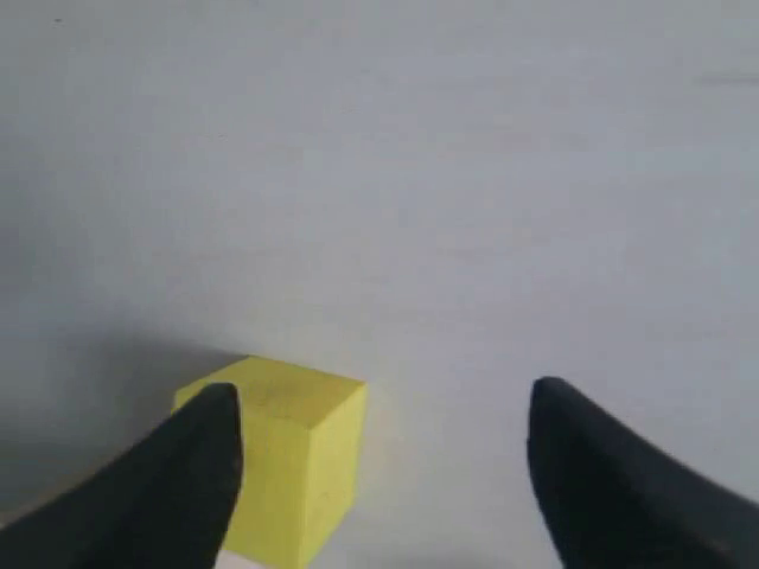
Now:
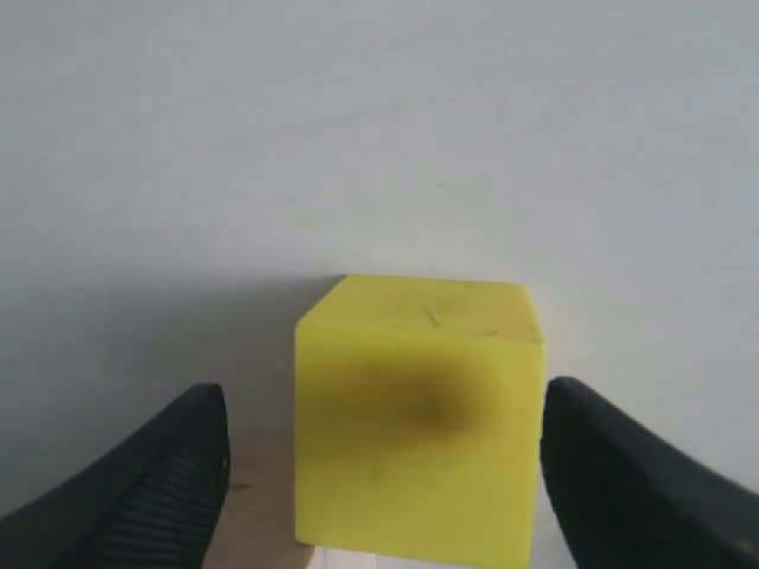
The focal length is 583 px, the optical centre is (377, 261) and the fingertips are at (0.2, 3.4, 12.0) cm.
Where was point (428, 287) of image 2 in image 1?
[293, 374]
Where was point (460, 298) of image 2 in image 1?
[303, 386]
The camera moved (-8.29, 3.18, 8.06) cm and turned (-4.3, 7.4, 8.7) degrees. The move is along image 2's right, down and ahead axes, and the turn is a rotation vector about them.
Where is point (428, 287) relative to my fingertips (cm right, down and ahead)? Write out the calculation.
In image 1: (293, 374)
Lens distortion: small
Without the rotation = (293, 374) rotated by (4.3, -7.4, -8.7) degrees = (231, 349)
Shift in x = 231 - 428 = -197 px
Pixels from centre = 231 - 377 = -146 px
Depth = (focal length * move right - pixels from centre * move ahead) / shift = (583 * (-8.29) - (-146) * 8.06) / (-197) = (-4833.07 - (-1176.76)) / (-197) = -3656.31 / (-197) = 18.6 cm
Right of the camera = (x - centre x) * depth / focal length = (428 - 377) * 18.6 / 583 = 1.6 cm
Down from the camera = (y - centre y) * depth / focal length = (287 - 261) * 18.6 / 583 = 0.8 cm
Offset = (right, down, depth) - fingertips = (1.6, 0.8, 18.6) - (0.2, 3.4, 12.0) = (1.4, -2.6, 6.6) cm
Between the fingers? no
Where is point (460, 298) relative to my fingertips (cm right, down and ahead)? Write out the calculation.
In image 1: (303, 386)
Lens distortion: small
Without the rotation = (303, 386) rotated by (4.3, -7.4, -8.7) degrees = (244, 359)
Shift in x = 244 - 460 = -216 px
Pixels from centre = 244 - 377 = -133 px
Depth = (focal length * move right - pixels from centre * move ahead) / shift = (583 * (-8.29) - (-133) * 8.06) / (-216) = (-4833.07 - (-1071.98)) / (-216) = -3761.09 / (-216) = 17.4 cm
Right of the camera = (x - centre x) * depth / focal length = (460 - 377) * 17.4 / 583 = 2.5 cm
Down from the camera = (y - centre y) * depth / focal length = (298 - 261) * 17.4 / 583 = 1.1 cm
Offset = (right, down, depth) - fingertips = (2.5, 1.1, 17.4) - (0.2, 3.4, 12.0) = (2.3, -2.3, 5.4) cm
Between the fingers? no
